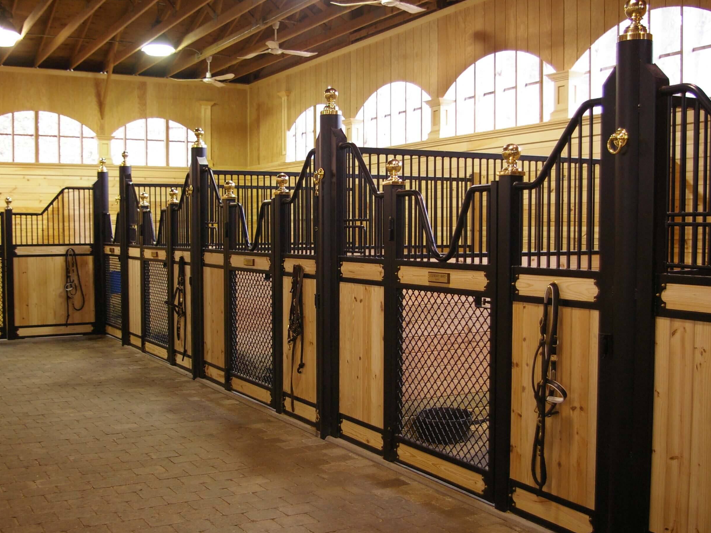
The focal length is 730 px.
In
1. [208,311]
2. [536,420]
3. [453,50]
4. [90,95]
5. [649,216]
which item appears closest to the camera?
[649,216]

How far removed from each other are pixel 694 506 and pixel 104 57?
15151mm

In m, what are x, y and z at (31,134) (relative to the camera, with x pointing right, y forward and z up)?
(-6.57, 14.87, 2.68)

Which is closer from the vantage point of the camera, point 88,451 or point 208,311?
point 88,451

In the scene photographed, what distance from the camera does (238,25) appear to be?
13855 mm

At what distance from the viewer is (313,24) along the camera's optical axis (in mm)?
12165

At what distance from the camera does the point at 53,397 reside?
6209 millimetres

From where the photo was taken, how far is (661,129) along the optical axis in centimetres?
269

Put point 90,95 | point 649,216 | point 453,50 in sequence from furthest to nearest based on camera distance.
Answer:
1. point 90,95
2. point 453,50
3. point 649,216

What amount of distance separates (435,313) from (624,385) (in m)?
1.30

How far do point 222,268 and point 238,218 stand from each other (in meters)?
0.49

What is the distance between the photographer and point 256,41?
1419 centimetres

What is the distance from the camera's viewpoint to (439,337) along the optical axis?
4.30m

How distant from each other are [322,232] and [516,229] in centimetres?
175

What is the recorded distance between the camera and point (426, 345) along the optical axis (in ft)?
14.9

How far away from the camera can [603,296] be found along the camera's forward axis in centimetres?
292

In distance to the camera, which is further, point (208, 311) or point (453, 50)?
point (453, 50)

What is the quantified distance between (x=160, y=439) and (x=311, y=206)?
1.91 meters

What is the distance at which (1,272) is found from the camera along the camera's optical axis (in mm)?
9426

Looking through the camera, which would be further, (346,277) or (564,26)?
(564,26)

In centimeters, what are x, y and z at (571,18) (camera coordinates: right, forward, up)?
(268, 898, 308)

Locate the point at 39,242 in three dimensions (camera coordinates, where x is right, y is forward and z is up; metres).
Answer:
(-6.36, 14.73, 0.48)

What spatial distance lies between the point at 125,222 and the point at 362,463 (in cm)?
560
